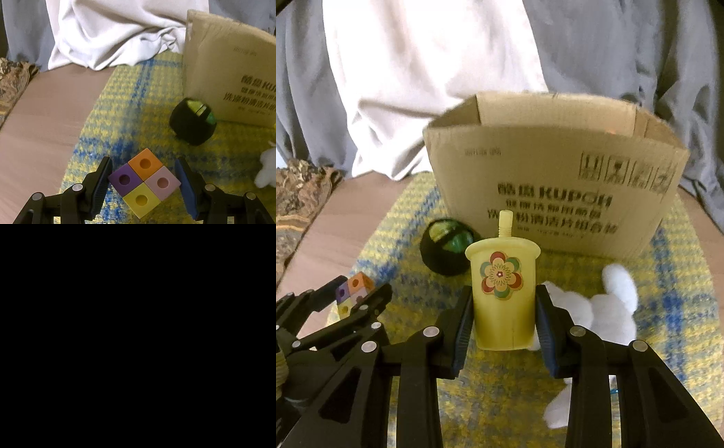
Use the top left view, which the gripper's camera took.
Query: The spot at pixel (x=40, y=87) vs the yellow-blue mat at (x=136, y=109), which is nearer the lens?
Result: The yellow-blue mat at (x=136, y=109) is nearer.
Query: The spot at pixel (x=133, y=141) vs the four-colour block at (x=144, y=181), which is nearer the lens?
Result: The four-colour block at (x=144, y=181) is nearer.
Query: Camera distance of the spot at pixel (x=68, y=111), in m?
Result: The depth is 0.273 metres.
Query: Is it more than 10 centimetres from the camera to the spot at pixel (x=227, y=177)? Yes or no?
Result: Yes
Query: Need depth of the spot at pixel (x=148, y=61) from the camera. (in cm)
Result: Around 38.1 centimetres.
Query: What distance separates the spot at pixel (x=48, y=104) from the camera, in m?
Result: Around 0.298 metres.
